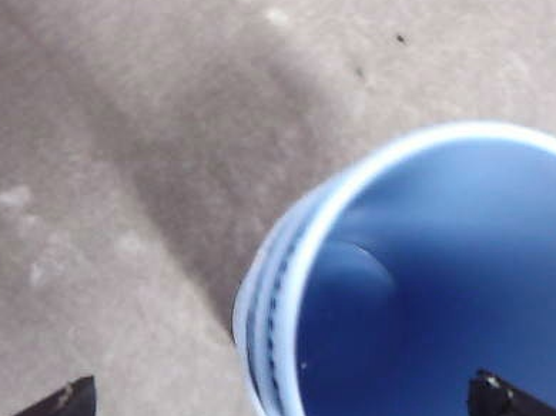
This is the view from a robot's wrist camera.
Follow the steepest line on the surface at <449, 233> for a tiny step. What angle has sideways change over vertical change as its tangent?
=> Approx. 0°
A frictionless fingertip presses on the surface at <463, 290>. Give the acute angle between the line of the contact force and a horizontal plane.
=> Approx. 0°
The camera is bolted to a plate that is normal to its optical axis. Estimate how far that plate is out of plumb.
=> Approx. 75°
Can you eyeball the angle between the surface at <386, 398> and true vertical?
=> Approx. 5°
